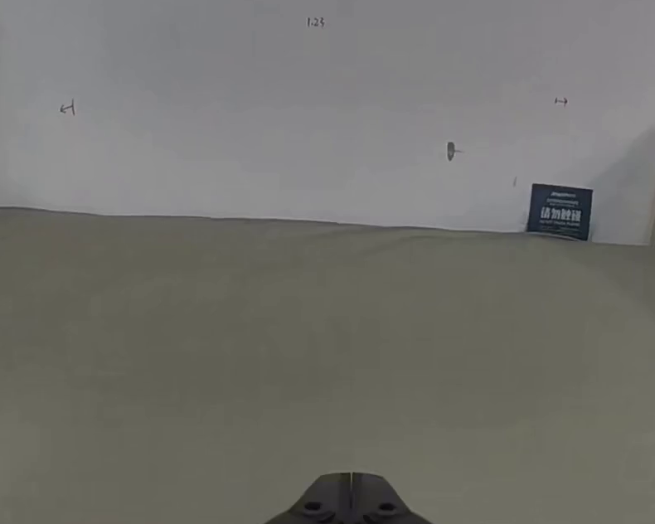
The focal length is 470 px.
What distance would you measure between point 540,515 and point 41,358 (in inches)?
20.09

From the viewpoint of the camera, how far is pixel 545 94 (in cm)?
102.6

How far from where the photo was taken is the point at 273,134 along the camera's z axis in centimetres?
108.7

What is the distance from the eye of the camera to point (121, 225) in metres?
1.001

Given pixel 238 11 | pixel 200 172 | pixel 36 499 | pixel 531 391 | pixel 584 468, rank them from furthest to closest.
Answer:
pixel 200 172, pixel 238 11, pixel 531 391, pixel 584 468, pixel 36 499

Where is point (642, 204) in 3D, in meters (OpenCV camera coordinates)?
(0.859, -0.163, 1.096)

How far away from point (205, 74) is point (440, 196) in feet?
2.103

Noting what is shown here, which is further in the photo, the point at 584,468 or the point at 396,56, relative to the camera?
the point at 396,56

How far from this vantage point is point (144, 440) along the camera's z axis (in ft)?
1.176

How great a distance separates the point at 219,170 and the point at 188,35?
13.38 inches

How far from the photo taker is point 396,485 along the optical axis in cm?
32.8

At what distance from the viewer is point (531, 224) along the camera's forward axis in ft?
3.711

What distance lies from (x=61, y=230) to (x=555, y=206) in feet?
3.890

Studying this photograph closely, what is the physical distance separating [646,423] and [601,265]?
0.537 meters

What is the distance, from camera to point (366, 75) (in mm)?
1036

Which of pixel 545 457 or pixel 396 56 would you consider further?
pixel 396 56

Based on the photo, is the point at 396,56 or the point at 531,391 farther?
the point at 396,56

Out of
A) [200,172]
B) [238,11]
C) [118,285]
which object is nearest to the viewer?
[118,285]

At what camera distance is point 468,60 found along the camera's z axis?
1012mm

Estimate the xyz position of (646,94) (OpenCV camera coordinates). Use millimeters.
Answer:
(831, -447, 1002)

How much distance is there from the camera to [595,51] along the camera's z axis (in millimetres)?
980

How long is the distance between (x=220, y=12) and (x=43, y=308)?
0.785m

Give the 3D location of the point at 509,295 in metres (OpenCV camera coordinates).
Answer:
(0.280, 0.051, 0.689)
